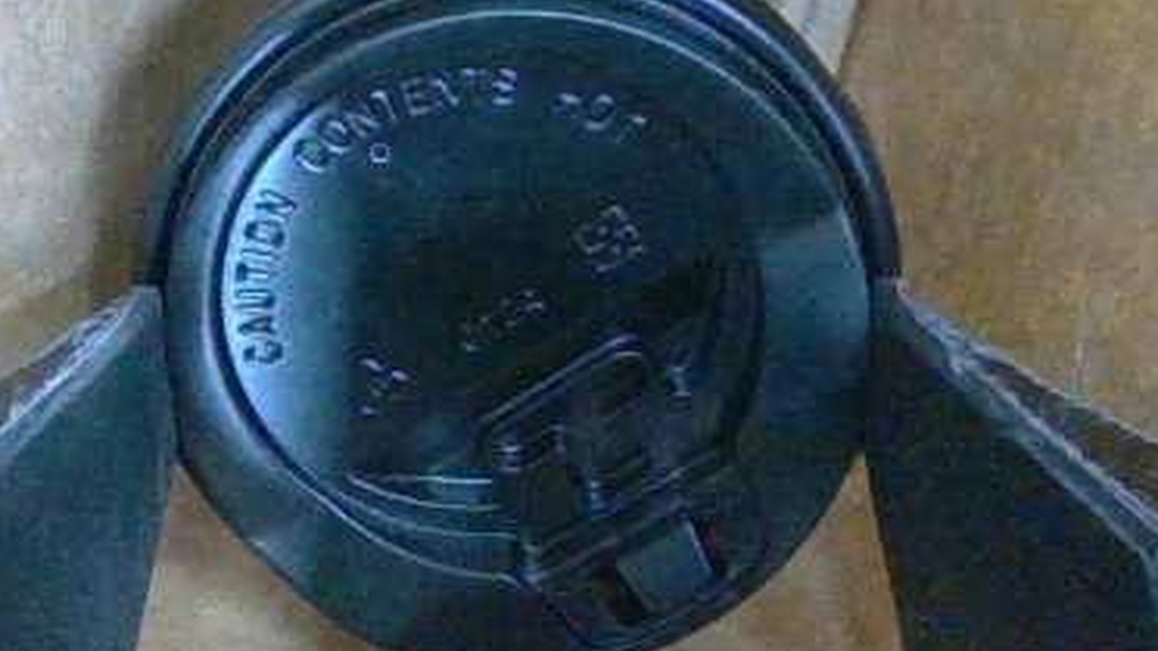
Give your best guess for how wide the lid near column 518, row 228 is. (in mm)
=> 81 millimetres
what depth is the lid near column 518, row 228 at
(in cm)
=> 14.5 centimetres
